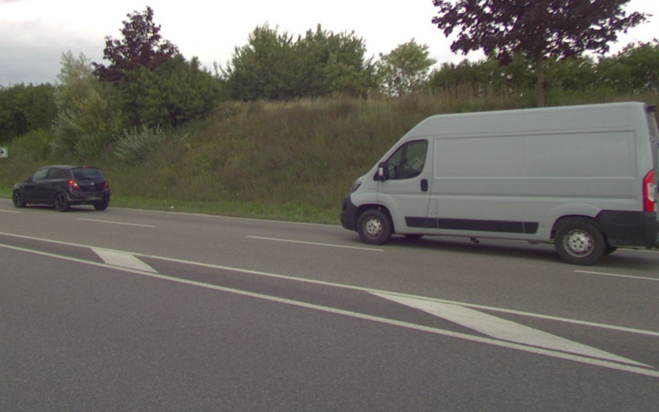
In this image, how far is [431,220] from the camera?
1098 centimetres

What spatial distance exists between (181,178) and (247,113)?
237 inches

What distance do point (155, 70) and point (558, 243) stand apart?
25.6 meters

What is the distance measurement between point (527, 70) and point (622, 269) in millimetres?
17772

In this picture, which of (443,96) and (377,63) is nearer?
(443,96)

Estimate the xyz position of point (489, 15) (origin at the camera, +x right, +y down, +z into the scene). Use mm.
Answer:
(5186, -6106, 20146)

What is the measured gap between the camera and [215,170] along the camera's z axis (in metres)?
24.3

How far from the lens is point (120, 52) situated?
31.1 metres

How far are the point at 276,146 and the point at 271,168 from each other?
2.45 metres

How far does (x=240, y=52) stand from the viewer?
115 ft

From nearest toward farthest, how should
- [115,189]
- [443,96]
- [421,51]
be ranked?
1. [115,189]
2. [443,96]
3. [421,51]

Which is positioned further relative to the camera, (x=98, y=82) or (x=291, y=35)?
(x=291, y=35)

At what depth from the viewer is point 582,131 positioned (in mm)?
9802

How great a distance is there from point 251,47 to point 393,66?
12955mm

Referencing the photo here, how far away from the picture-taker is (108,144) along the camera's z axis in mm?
29894

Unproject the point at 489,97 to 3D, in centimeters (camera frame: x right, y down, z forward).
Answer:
(578, -391, 2288)

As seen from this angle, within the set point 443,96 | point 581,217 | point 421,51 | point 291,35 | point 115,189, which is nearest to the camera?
point 581,217

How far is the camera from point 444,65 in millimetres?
28169

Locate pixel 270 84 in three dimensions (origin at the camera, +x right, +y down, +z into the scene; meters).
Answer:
(-3.39, -6.75, 33.78)

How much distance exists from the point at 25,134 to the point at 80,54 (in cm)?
1031

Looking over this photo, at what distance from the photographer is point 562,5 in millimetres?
18623

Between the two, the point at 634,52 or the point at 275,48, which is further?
the point at 275,48

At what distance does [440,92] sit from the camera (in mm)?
27519
